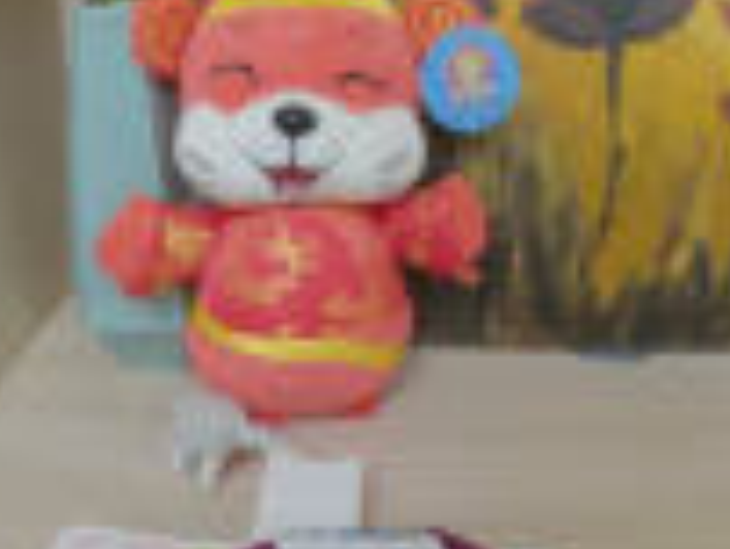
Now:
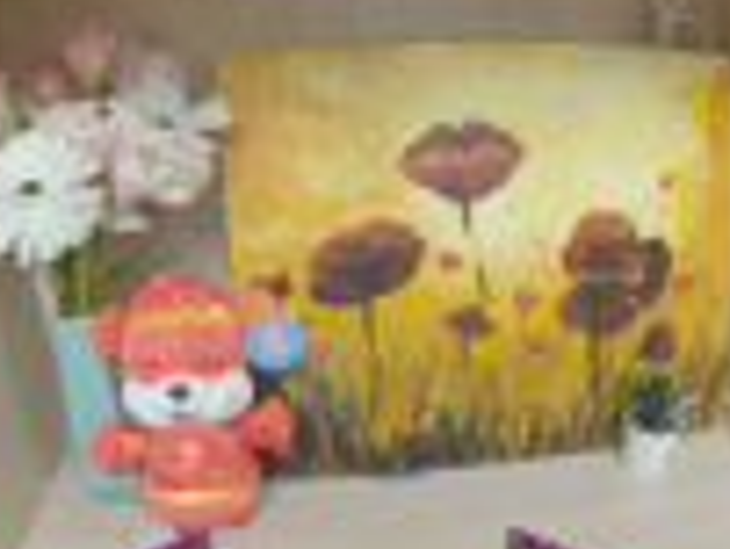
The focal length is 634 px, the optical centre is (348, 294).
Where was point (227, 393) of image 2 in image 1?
[384, 144]
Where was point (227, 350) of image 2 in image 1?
[390, 68]
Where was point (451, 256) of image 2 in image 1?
out of view
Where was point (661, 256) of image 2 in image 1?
out of view
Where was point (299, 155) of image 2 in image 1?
out of view
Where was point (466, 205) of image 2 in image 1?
out of view
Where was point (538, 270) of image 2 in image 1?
out of view
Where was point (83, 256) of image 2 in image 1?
out of view
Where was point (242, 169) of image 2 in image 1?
out of view
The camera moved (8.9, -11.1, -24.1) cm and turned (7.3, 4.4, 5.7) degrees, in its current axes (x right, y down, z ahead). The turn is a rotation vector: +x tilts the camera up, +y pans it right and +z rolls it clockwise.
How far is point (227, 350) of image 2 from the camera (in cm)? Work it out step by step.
Same point in image 1: (390, 68)
Lens distortion: too large to triangulate
Depth by eye ~ 51.4 cm
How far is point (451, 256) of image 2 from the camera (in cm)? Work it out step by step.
Same point in image 1: out of view, so can't triangulate
Depth by eye ~ 55.6 cm
